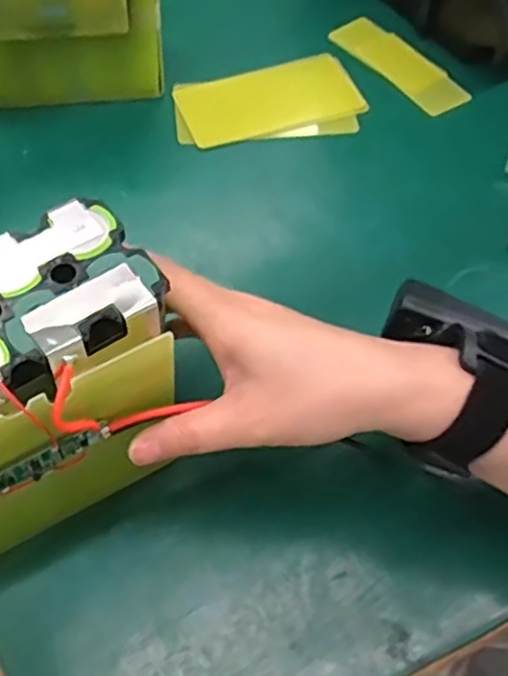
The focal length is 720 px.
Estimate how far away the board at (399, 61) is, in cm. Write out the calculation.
Opposite edges: (344, 24), (457, 108)
Physical size ≈ 11.4 cm
Size in the image = √((457 − 344)² + (108 − 24)²) = 141 px
Distance from the camera = focal length × physical size ÷ size in the image = 720 × 11.4 ÷ 141 = 58.2 cm
